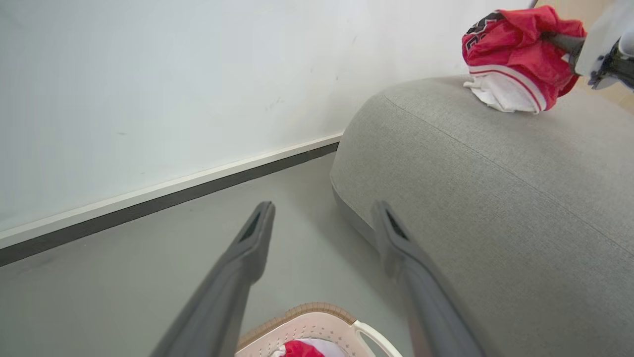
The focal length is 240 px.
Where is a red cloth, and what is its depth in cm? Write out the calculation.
Pixel: (505, 50)
Endpoints: (477, 23), (570, 71)
Span in pixels = sqrt((570 - 477)^2 + (71 - 23)^2) = 105 px
True span ≈ 15.9 cm
Distance from the camera = focal length * true span / span in pixels = 240 * 15.9 / 105 = 36.3 cm
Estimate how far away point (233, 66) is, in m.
0.443
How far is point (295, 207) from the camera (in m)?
0.616
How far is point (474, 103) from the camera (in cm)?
39.0
